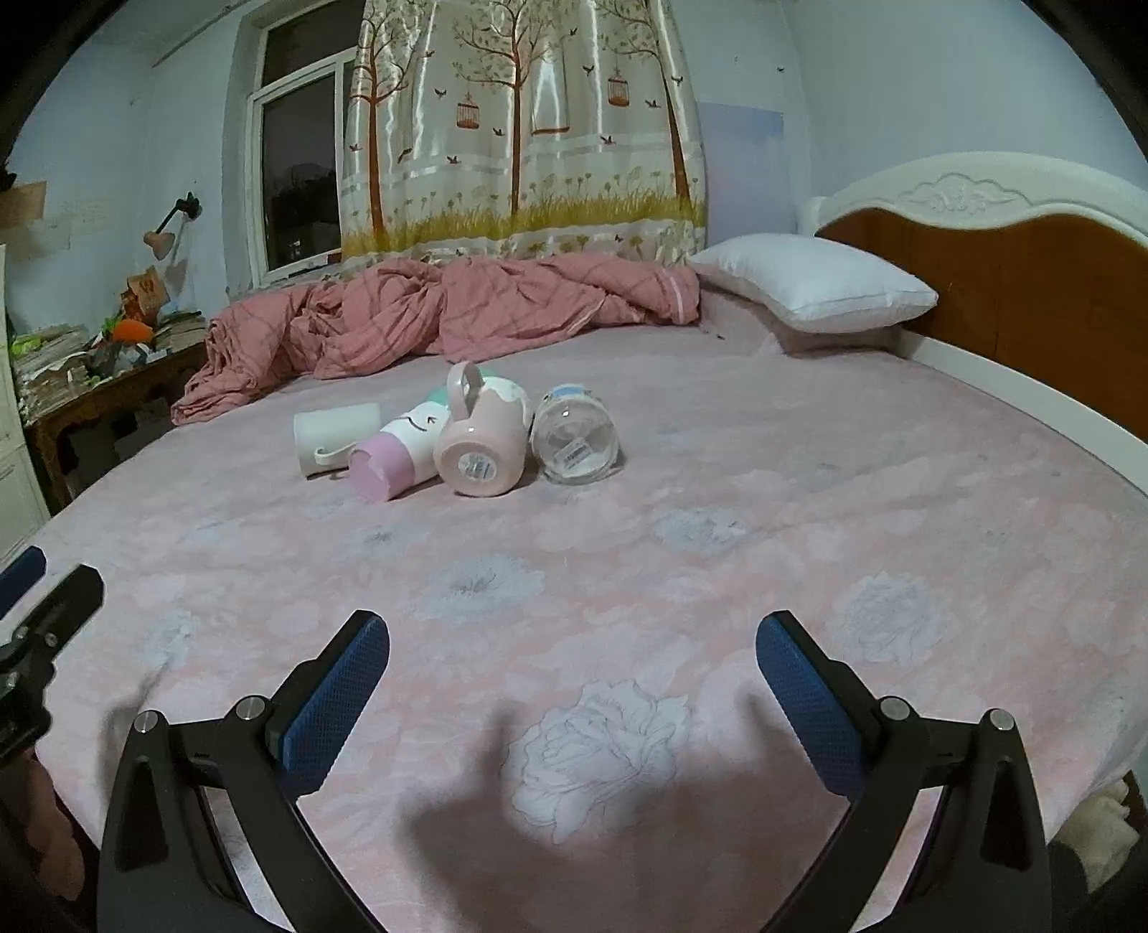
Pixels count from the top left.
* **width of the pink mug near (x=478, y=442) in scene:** 7.6cm.
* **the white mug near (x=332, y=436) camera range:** 46.3cm.
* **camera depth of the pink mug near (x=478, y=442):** 37.1cm.
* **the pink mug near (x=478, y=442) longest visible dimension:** 11.9cm.
